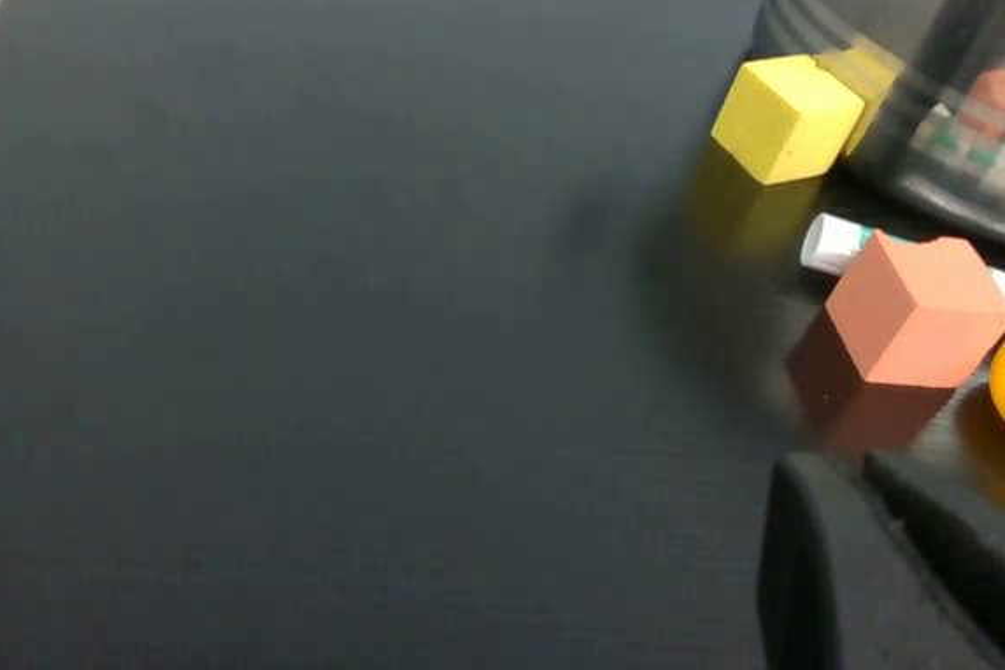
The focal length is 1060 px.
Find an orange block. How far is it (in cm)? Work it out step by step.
Location: (918, 309)
Edge pixels: (912, 384), (919, 244)
Apparent size = √((919 − 912)² + (384 − 244)²) = 140 px
Actual size ≈ 4.5 cm
Distance from the camera = focal length × actual size / apparent size = 1060 × 4.5 / 140 = 34.1 cm
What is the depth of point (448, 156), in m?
0.390
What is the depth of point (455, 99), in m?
0.423
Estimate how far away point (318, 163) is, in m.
0.369
